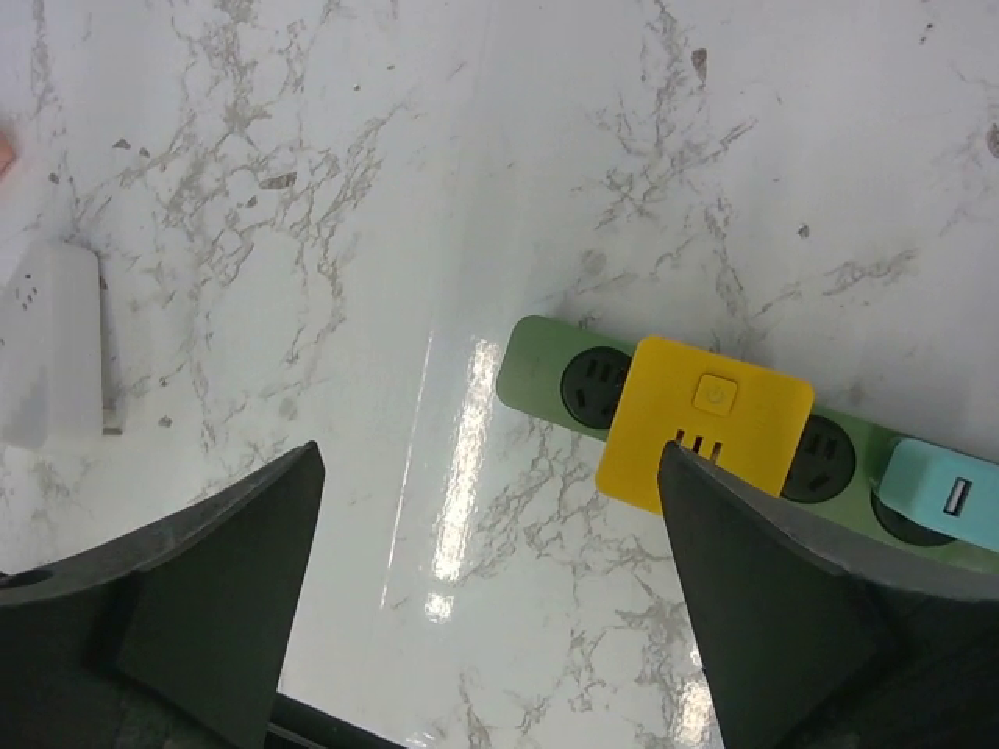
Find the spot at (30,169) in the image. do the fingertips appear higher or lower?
The fingertips are lower in the image.
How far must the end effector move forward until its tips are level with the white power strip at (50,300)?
Something like 19.2 centimetres.
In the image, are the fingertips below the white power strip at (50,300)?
Yes.
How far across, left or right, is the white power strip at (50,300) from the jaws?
26.6 centimetres to the left or so.
